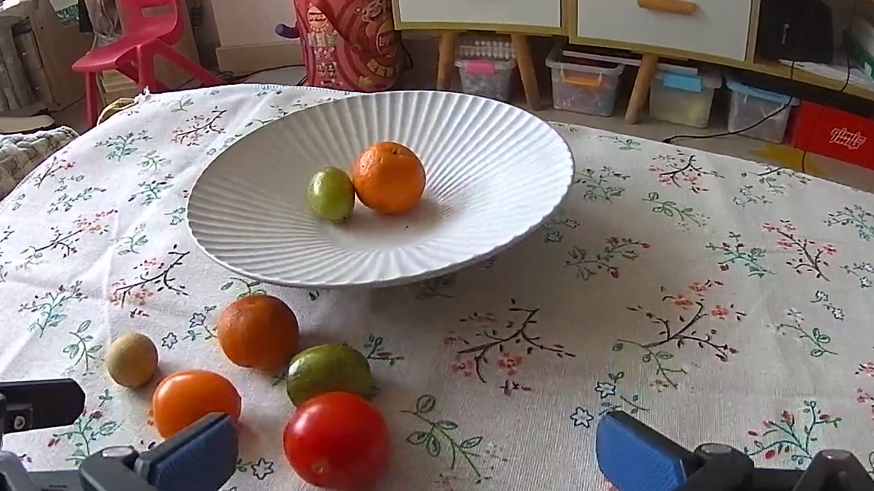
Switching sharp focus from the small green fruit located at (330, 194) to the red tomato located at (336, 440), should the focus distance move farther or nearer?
nearer
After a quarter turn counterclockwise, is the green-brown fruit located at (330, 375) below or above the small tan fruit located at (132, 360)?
above
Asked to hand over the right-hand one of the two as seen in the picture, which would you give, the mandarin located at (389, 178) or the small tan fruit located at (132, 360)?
the mandarin
